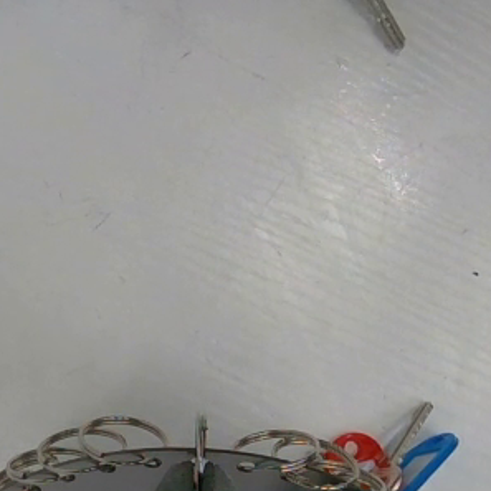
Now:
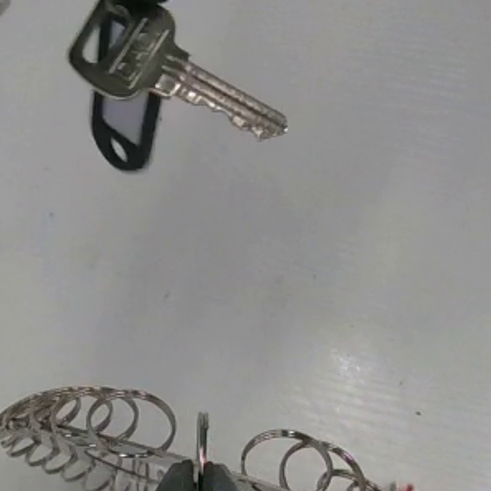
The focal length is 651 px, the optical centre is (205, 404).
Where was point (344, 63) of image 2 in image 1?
out of view
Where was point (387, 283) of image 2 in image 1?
[482, 93]
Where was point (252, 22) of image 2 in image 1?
out of view
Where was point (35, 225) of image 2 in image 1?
out of view
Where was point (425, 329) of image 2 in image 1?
out of view
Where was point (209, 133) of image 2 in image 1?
out of view
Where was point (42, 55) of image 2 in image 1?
out of view
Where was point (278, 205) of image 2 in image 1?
out of view
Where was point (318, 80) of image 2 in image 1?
out of view
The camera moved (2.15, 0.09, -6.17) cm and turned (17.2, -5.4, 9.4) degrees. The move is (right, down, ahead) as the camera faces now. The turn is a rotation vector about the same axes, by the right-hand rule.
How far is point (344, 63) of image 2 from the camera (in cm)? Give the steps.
Match in image 1: out of view, so can't triangulate
Depth ~ 33.2 cm
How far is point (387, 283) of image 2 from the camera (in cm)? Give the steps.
Match in image 1: (482, 93)
Lens distortion: small
Without the rotation = (482, 93) rotated by (-17.2, 5.4, -9.4) degrees = (489, 259)
Parallax in x = 489 - 387 = 102 px
Pixels from centre = 489 - 205 = 284 px
Depth = (focal length * move right - pixels from centre * move ahead) / parallax = (651 * 2.15 - 284 * (-6.17)) / 102 = (1399.65 - (-1752.28)) / 102 = 3151.93 / 102 = 30.9 cm
